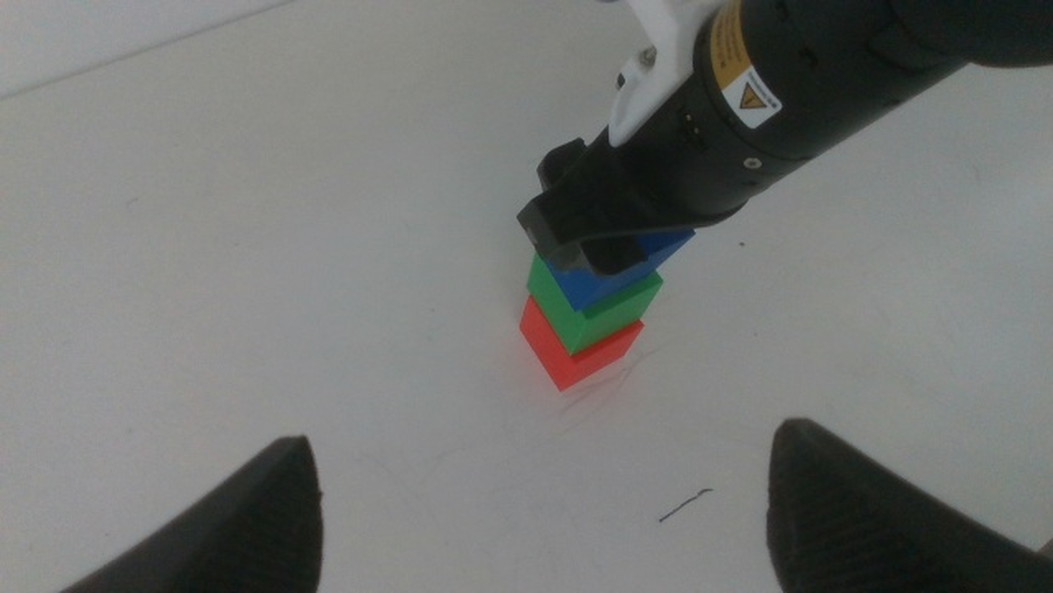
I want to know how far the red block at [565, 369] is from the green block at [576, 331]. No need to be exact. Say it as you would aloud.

five centimetres

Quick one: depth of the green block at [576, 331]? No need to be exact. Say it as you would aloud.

thirty-nine centimetres

